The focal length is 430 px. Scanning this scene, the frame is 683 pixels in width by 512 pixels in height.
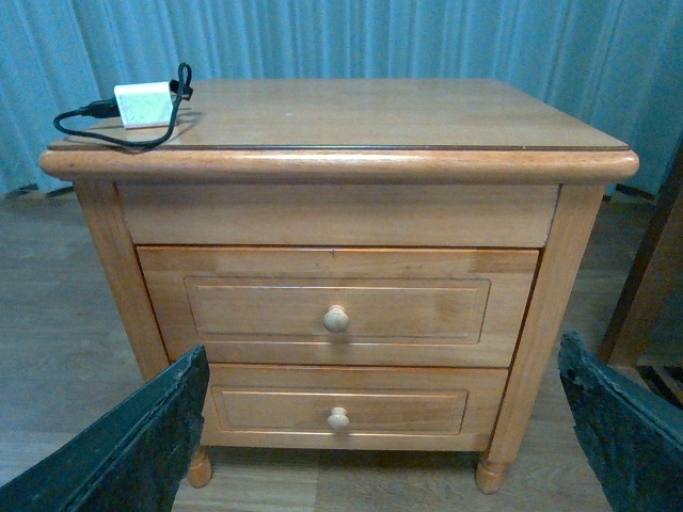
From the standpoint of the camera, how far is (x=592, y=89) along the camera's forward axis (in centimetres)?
135.3

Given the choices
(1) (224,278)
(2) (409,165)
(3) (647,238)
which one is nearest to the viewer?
(2) (409,165)

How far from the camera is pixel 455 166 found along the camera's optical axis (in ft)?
1.08

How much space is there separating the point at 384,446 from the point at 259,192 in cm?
36.9

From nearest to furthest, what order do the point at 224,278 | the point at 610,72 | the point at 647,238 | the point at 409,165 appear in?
the point at 409,165 → the point at 224,278 → the point at 647,238 → the point at 610,72

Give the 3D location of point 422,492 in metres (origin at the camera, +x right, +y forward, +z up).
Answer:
(0.114, 0.604, -0.331)

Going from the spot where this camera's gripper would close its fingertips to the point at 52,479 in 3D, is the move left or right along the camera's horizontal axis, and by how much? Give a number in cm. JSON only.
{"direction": "left", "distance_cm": 4.9}

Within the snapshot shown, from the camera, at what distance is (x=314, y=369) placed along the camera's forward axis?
18.37 inches

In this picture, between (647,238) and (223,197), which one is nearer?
(223,197)

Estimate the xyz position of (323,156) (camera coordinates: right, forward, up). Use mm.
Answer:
(-14, 331, 82)

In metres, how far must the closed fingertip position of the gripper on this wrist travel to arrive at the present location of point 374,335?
0.34

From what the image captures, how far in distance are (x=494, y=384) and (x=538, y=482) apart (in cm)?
26.4

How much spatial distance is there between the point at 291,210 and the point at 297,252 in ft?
0.14

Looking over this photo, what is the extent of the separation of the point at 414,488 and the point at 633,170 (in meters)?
0.50

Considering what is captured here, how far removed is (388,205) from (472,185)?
0.07 metres

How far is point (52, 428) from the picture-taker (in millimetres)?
719

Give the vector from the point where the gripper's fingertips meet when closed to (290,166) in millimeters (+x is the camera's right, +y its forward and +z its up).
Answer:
(-48, 232, 96)

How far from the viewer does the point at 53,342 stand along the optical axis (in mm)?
917

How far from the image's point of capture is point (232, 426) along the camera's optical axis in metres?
0.53

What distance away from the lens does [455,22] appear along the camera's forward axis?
1251 mm

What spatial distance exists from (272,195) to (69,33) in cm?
135.5

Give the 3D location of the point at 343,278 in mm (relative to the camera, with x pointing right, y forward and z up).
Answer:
(1, 401, -17)

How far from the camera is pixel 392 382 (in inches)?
18.67

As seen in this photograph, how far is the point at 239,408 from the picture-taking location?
0.51 meters

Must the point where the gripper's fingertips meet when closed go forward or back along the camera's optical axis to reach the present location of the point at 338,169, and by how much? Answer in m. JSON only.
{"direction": "forward", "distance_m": 0.232}

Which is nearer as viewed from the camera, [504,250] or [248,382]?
[504,250]

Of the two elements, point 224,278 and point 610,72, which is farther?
point 610,72
